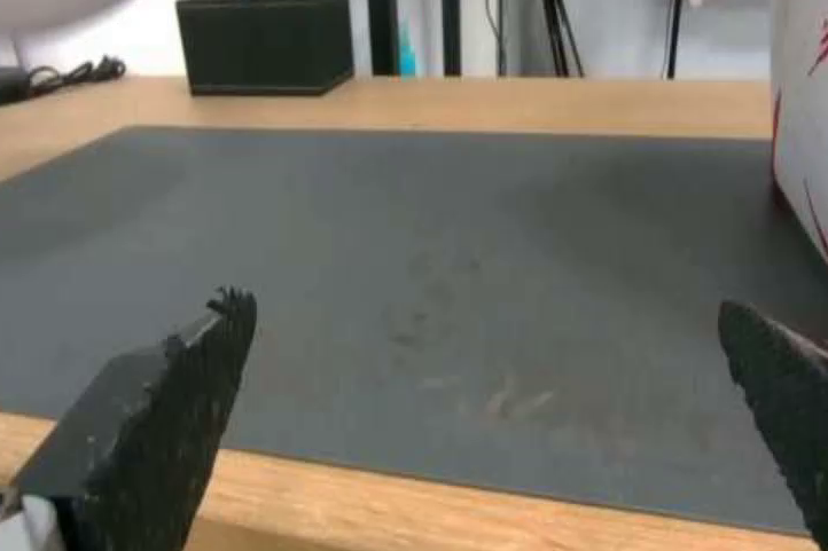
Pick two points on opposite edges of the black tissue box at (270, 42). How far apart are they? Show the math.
Physical span ≈ 22.6 cm
Endpoints: (184, 46), (351, 39)
Apparent span = sqrt((351 - 184)^2 + (46 - 39)^2) = 167 px
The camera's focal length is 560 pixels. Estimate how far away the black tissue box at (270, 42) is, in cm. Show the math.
Depth = focal length * physical span / apparent span = 560 * 22.6 / 167 = 75.8 cm
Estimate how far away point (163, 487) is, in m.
0.084
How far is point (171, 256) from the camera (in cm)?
38.8
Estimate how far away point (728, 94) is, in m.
0.651
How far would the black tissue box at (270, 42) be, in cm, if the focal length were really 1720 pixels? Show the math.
Depth = focal length * physical span / apparent span = 1720 * 22.6 / 167 = 232.8 cm
